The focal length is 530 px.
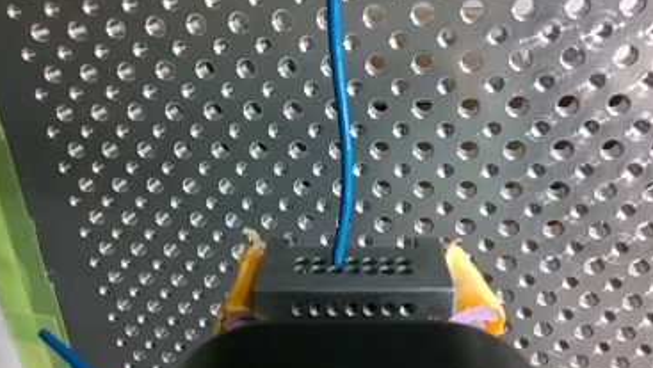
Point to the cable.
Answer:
(344,143)

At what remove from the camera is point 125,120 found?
272 millimetres

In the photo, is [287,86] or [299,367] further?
[287,86]

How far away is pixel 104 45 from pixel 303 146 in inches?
4.10

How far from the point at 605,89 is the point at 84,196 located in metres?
0.263

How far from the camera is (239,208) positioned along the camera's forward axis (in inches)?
11.06

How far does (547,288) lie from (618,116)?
0.092 m

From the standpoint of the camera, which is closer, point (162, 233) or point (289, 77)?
point (289, 77)

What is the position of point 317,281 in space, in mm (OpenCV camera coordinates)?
(-2, 20, 110)

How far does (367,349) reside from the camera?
79 mm

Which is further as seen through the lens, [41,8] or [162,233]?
[162,233]

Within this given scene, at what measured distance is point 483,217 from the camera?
0.837 ft

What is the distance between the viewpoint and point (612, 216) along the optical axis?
0.793 feet

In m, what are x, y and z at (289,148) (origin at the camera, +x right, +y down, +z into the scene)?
(-0.018, -0.017, 0.261)

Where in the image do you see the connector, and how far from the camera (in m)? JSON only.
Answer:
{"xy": [353, 292], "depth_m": 0.107}

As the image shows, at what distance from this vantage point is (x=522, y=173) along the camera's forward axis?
9.52 inches

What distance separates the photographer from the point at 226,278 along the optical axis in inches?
11.92

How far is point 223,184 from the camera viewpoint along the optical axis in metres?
0.279

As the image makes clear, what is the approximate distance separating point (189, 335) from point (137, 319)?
33 mm
